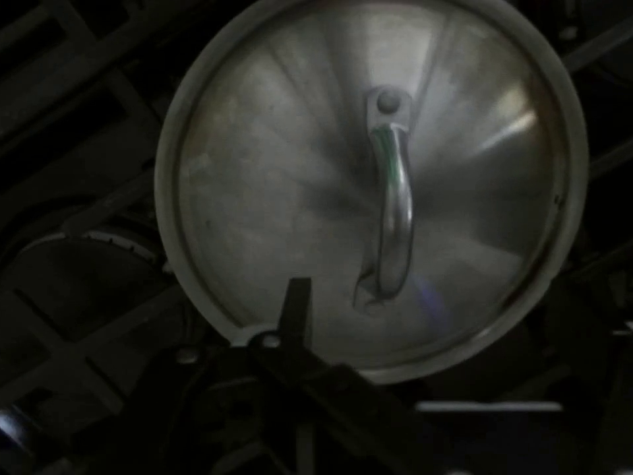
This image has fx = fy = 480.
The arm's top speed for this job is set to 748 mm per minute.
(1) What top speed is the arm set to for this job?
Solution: 748 mm per minute
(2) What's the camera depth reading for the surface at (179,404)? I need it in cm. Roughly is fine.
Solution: 10 centimetres.
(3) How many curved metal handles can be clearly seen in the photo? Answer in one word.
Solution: One
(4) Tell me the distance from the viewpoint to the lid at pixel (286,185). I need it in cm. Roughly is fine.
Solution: 19 centimetres.
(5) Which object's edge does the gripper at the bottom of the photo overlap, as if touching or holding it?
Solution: The round metal lid
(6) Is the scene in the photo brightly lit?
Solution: No, it's dim
